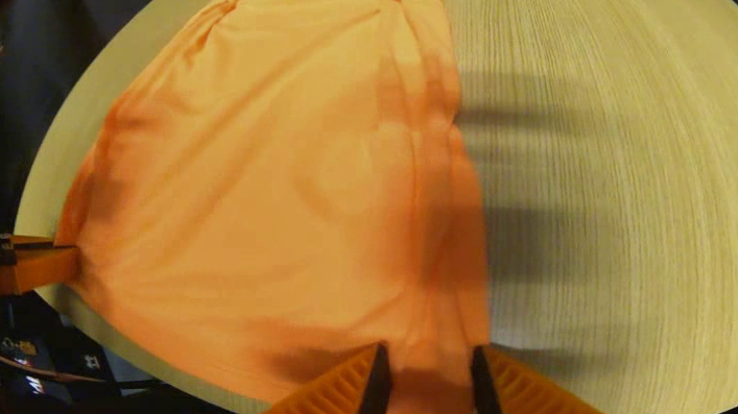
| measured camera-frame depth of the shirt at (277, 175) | 18 centimeters |
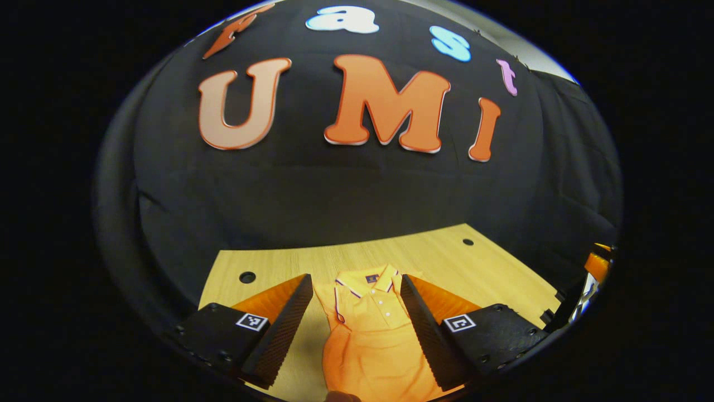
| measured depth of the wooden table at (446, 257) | 59 centimeters |
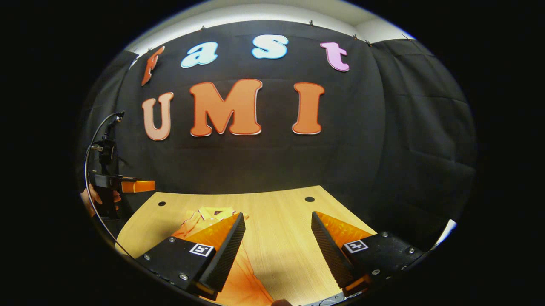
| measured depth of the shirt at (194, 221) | 45 centimeters |
